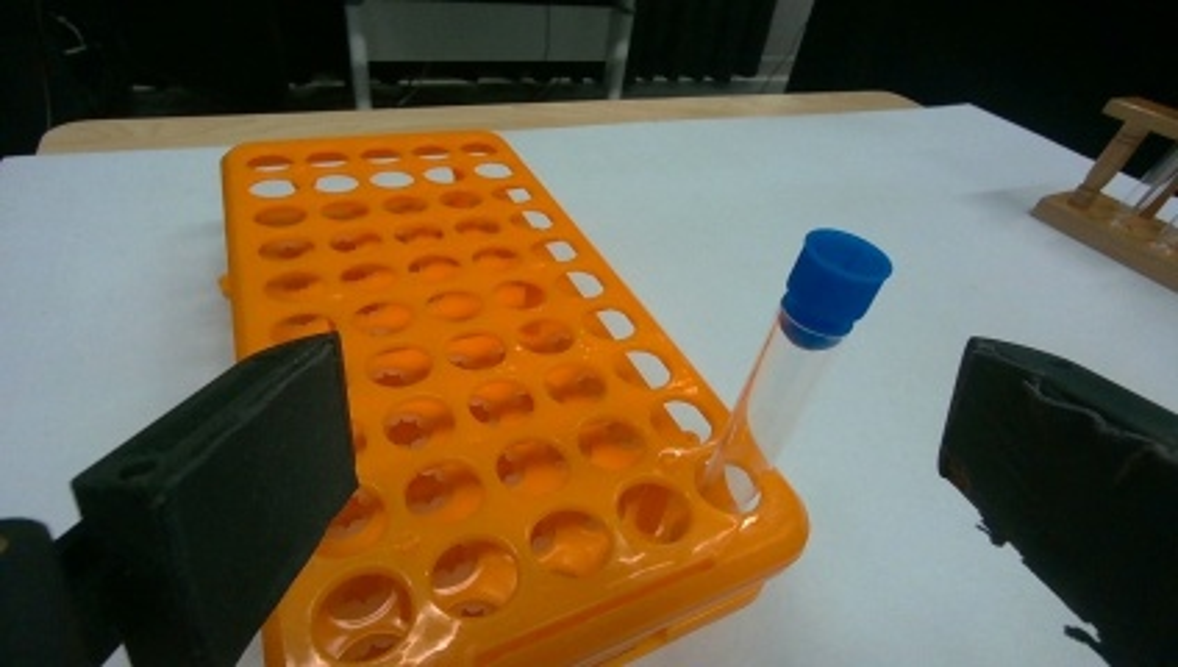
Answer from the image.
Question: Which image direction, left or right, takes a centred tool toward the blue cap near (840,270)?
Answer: right

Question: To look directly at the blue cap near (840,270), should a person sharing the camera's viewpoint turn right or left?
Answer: right

